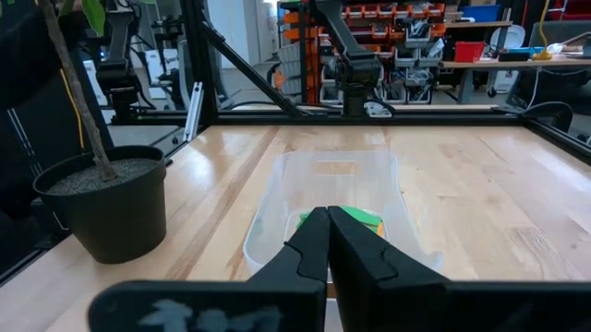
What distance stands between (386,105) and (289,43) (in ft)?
6.58

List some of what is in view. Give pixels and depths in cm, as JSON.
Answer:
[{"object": "tupperware", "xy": [337, 198], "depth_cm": 41.2}, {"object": "dark pot", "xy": [103, 205], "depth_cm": 27.6}]

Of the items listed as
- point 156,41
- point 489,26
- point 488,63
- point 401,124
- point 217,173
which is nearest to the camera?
point 217,173

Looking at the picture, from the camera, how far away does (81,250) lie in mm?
344

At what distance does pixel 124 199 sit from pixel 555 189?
20.64 inches

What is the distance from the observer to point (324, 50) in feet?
7.30

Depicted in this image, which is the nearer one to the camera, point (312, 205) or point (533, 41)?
point (312, 205)

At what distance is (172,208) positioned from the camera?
0.41 m

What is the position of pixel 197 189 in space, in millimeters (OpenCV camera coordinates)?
(-152, 34, 452)

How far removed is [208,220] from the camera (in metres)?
0.38

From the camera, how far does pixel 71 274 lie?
1.020ft

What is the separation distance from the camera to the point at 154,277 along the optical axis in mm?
302

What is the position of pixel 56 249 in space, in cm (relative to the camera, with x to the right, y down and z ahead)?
(-28.3, 9.7, 34.8)

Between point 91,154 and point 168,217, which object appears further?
point 168,217

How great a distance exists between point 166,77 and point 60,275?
2351 millimetres

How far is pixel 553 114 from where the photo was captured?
584 millimetres

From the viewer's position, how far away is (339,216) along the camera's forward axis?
9.4 centimetres

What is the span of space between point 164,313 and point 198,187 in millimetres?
445
